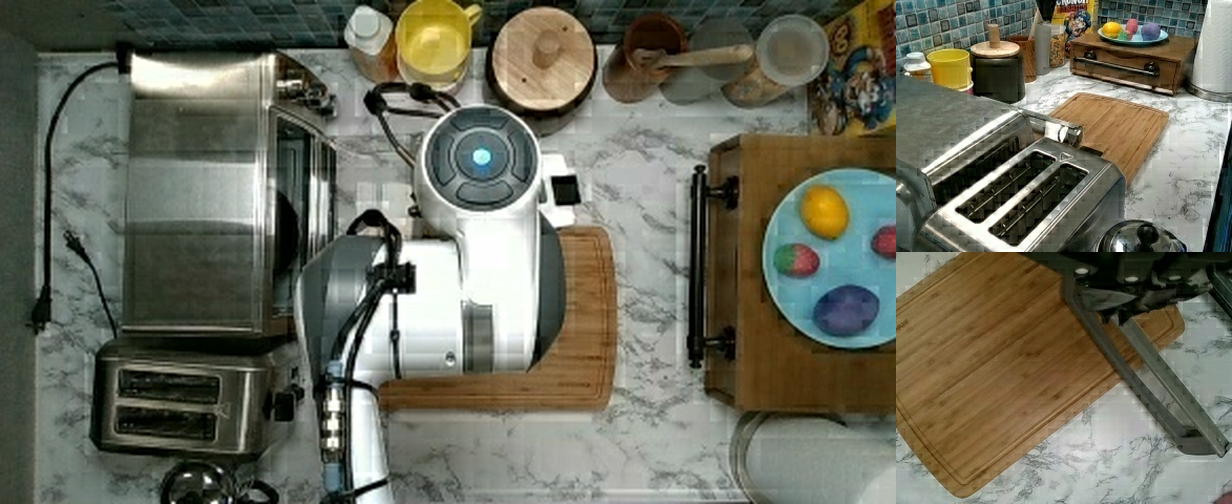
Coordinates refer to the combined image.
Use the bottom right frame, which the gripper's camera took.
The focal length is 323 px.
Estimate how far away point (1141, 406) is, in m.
0.460
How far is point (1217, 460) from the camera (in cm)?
44.6
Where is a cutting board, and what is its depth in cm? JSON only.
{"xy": [987, 362], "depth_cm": 45.8}
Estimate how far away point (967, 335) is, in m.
0.466
